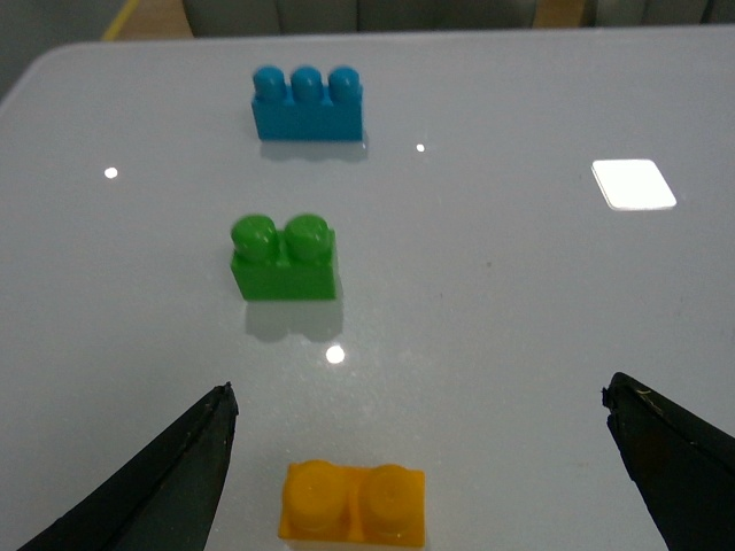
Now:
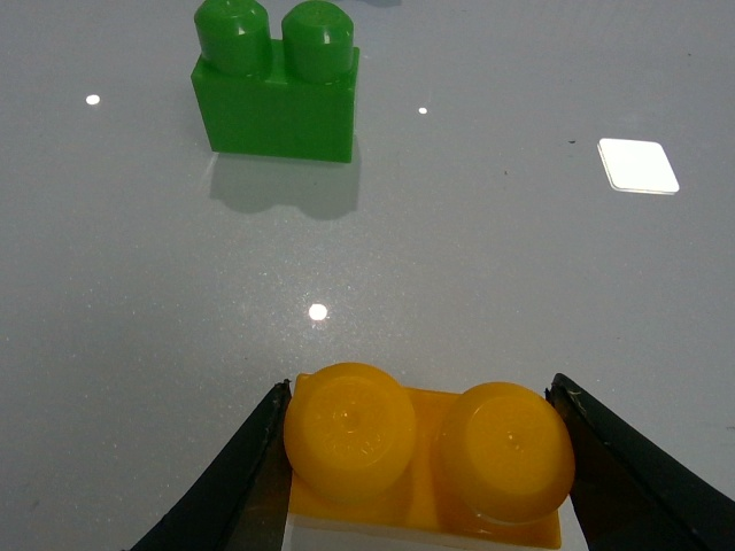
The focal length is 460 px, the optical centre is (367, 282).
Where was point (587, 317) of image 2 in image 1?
[493, 400]
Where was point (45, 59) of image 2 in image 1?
[127, 234]
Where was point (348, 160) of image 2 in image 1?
[334, 298]
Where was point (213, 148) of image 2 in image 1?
[244, 298]
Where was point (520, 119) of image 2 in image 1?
[456, 250]
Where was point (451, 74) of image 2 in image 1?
[407, 216]
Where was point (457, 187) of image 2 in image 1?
[409, 310]
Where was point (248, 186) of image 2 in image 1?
[268, 322]
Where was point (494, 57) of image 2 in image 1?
[439, 199]
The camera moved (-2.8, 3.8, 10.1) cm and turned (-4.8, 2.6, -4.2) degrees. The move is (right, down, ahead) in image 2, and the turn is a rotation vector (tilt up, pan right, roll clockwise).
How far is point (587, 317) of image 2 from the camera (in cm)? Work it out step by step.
Match in image 1: (493, 400)
Lens distortion: small
Without the rotation = (493, 400) rotated by (4.8, -2.6, 4.2) degrees = (461, 367)
Disparity in x = 461 - 587 = -126 px
Pixels from centre = 461 - 367 = 94 px
Depth = (focal length * move right - pixels from centre * move ahead) / disparity = (460 * (-2.8) - 94 * 10.1) / (-126) = (-1288 - 949.4) / (-126) = -2237.4 / (-126) = 17.8 cm
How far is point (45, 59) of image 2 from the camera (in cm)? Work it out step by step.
Match in image 1: (127, 234)
Lens distortion: small
Without the rotation = (127, 234) rotated by (4.8, -2.6, 4.2) degrees = (102, 174)
Disparity in y = 174 - 59 = 115 px
Pixels from centre = 174 - 282 = -108 px
Depth = (focal length * move down - pixels from centre * move ahead) / disparity = (460 * 3.8 - (-108) * 10.1) / 115 = (1748 - (-1090.8)) / 115 = 2838.8 / 115 = 24.7 cm
